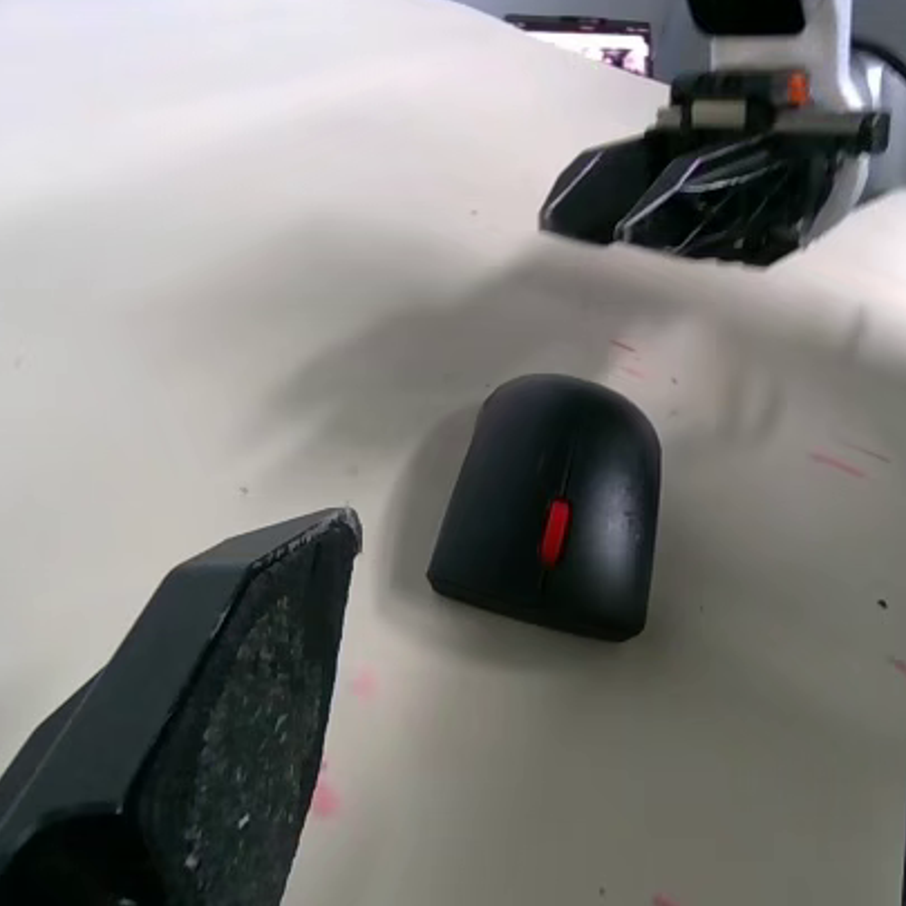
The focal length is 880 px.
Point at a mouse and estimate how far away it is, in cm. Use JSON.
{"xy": [544, 544], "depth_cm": 21.9}
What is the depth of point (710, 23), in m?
0.27
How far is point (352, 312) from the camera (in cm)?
32.0
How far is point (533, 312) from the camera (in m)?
0.35
